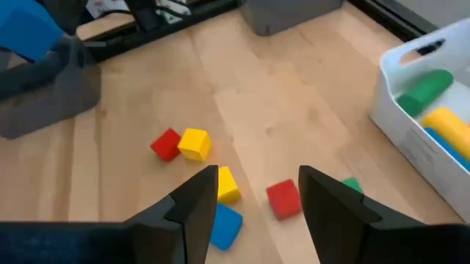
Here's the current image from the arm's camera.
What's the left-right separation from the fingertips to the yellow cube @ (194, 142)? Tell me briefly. Around 6.2 cm to the left.
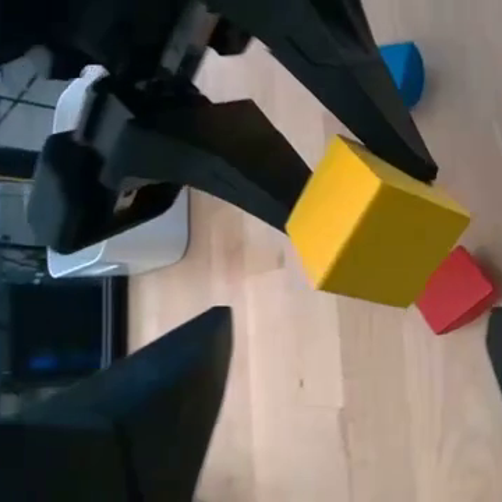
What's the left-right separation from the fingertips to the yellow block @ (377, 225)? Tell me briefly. Around 0.3 cm to the right.
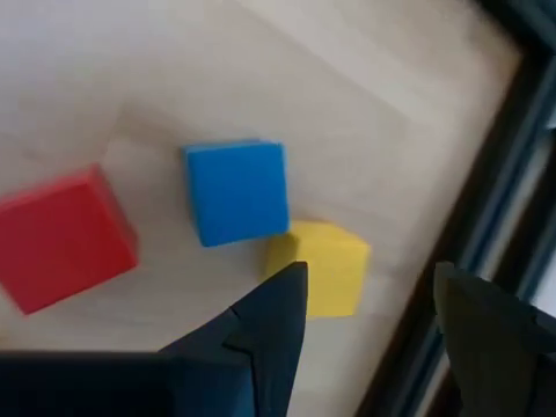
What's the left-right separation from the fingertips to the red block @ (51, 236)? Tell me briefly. Around 8.6 cm to the left.
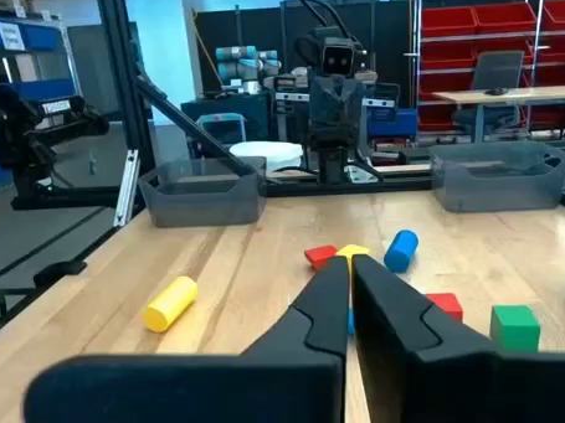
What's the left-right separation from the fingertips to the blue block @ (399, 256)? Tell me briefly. Around 9.4 cm to the right.
